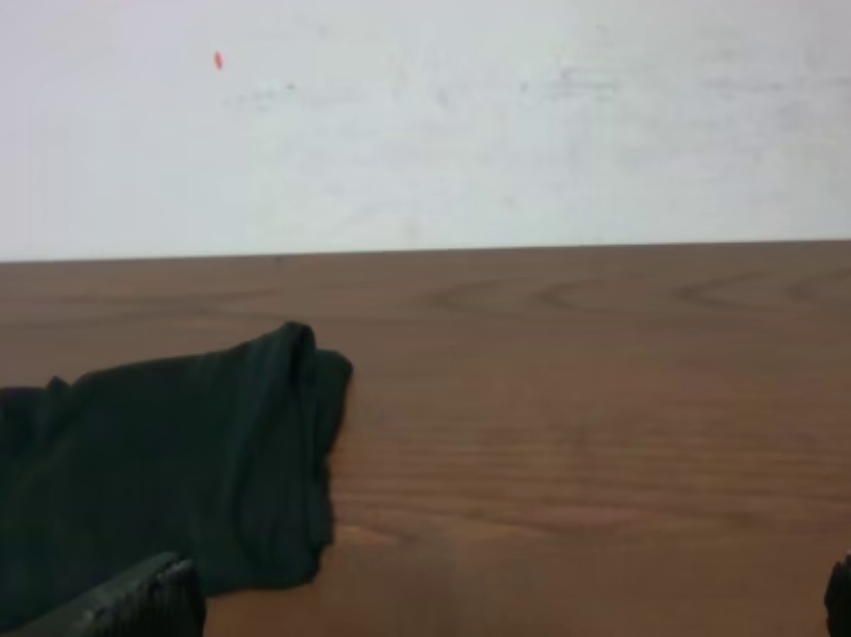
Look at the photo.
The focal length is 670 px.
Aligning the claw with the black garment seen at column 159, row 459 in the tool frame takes 18cm left and 13cm down.
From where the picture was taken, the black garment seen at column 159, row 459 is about 34cm away.
